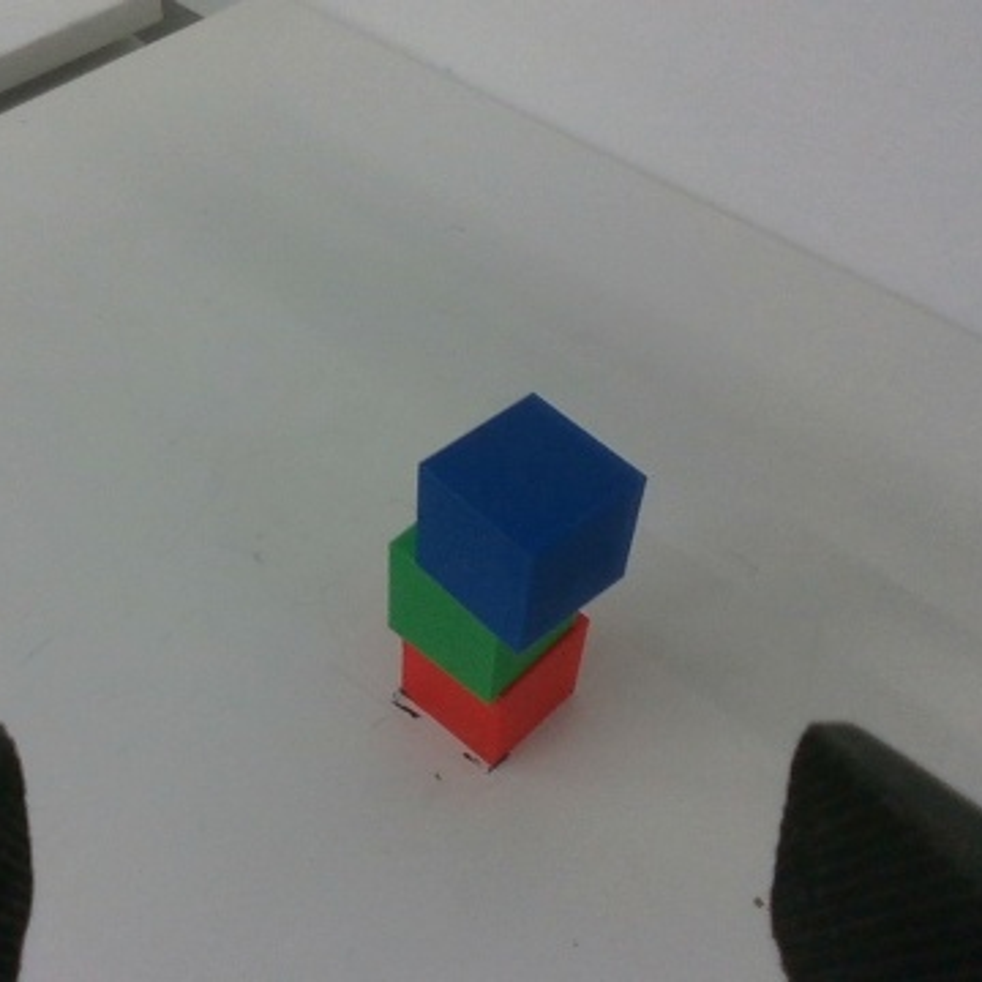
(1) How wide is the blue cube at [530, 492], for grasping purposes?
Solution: Roughly 0.07 m.
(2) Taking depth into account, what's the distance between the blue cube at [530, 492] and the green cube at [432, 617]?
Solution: Roughly 0.08 m.
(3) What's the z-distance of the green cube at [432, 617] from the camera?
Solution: Roughly 0.44 m.
